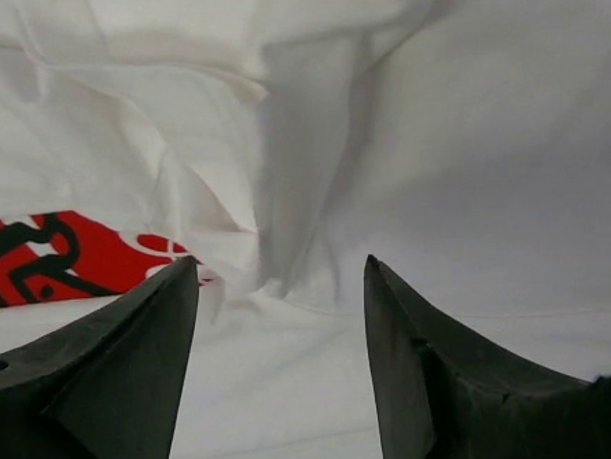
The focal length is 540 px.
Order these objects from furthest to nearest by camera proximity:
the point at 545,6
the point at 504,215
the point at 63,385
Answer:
the point at 504,215, the point at 545,6, the point at 63,385

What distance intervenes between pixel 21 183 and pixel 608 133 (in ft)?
0.802

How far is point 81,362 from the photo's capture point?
0.081 m

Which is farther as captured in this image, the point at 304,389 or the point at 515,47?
the point at 304,389

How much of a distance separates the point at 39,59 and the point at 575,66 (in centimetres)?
19.7

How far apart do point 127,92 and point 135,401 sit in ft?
0.456

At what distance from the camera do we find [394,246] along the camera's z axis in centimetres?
20.5

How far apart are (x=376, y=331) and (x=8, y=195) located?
205mm

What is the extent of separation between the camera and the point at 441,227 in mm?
200

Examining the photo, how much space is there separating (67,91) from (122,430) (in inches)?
6.34

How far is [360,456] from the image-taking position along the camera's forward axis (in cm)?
24.9

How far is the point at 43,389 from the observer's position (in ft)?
0.215

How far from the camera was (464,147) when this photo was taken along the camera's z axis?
189 millimetres

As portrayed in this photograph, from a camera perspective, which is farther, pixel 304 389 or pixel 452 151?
pixel 304 389

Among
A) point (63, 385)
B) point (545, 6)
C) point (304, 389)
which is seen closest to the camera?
point (63, 385)

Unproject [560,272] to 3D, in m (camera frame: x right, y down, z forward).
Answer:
(0.095, 0.016, 0.202)

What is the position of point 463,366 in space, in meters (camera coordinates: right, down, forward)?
(0.023, 0.020, 0.079)

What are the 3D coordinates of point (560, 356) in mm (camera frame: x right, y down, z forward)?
(99, 49, 212)

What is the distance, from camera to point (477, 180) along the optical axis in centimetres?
19.2

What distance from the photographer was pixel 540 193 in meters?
0.191

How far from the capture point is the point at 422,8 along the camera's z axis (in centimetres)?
17.4

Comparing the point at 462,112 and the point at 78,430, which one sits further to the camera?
the point at 462,112
